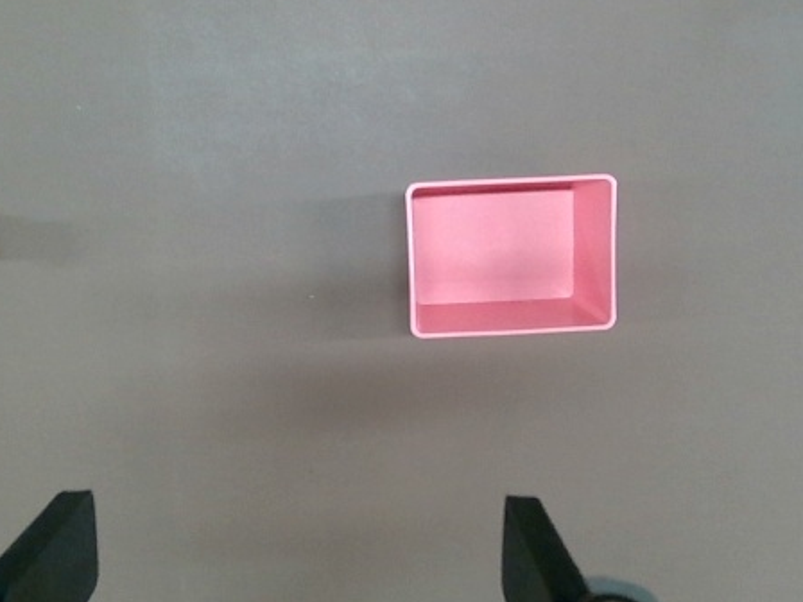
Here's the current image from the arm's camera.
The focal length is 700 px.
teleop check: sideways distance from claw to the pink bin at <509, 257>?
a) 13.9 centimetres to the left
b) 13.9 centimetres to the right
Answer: b
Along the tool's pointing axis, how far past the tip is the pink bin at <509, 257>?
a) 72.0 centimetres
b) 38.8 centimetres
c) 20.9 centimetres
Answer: b
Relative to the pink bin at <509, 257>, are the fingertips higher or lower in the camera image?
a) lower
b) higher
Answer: a
